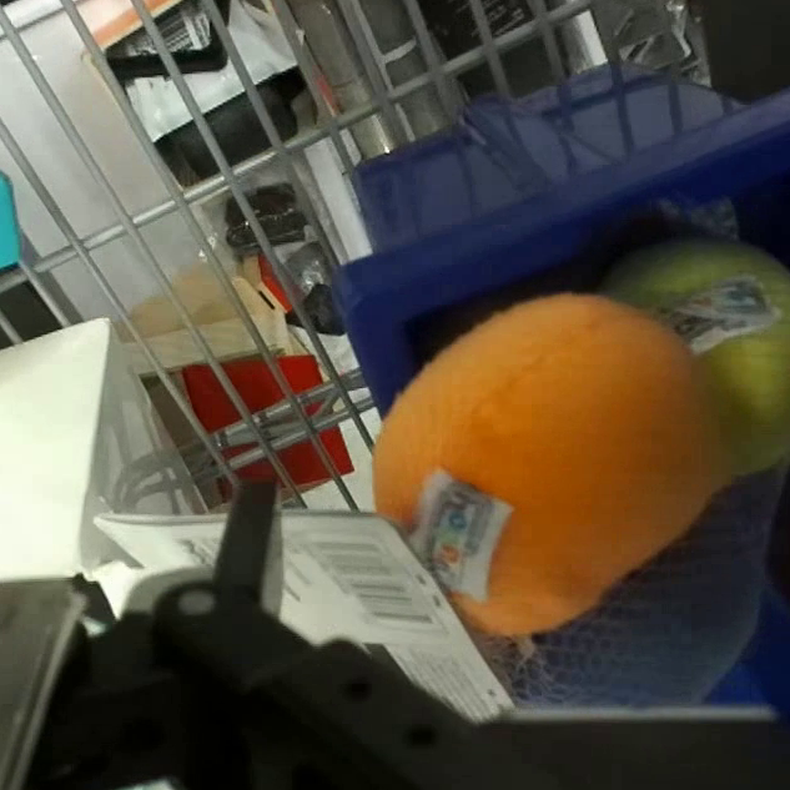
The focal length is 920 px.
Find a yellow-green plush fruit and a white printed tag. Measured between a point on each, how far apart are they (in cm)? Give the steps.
Yellow-green plush fruit: pixel (759, 363), depth ≈ 18.6 cm
White printed tag: pixel (463, 532), depth ≈ 17.3 cm
Difference across the image ≈ 6.9 cm
Depth difference = 18.6 - 17.3 = 1.3 cm
Distance = √(difference across the image² + depth difference²) = √(6.9² + 1.3²) = 7.0 cm
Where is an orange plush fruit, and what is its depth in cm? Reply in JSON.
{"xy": [558, 451], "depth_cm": 16.7}
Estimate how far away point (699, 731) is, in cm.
9.0
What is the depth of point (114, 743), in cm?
10.3
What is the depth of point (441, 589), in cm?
18.3
